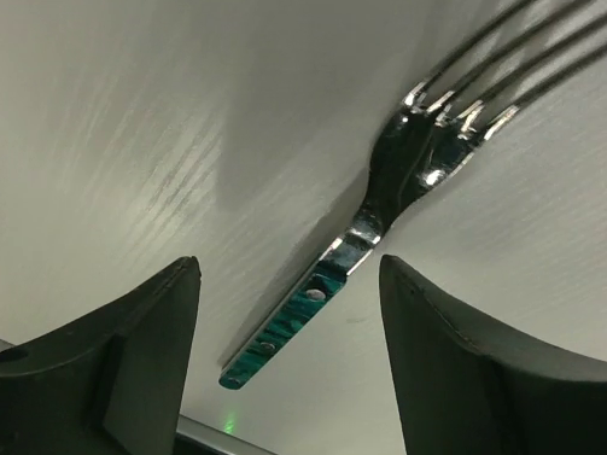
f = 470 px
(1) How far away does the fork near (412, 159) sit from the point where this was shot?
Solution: 12.5 centimeters
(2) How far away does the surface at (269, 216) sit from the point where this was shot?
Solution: 15.0 centimeters
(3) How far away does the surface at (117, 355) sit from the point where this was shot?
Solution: 8.1 centimeters
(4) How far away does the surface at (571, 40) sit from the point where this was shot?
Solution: 9.8 centimeters
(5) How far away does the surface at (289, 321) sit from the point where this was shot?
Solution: 18.7 centimeters
